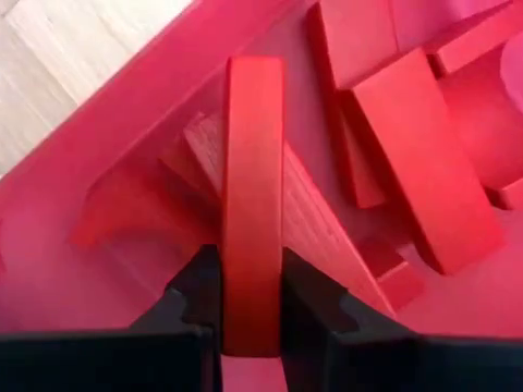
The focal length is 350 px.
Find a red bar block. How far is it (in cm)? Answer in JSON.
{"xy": [394, 102], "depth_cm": 10.9}
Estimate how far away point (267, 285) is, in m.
0.083
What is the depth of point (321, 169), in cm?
13.9
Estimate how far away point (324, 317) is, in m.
0.063
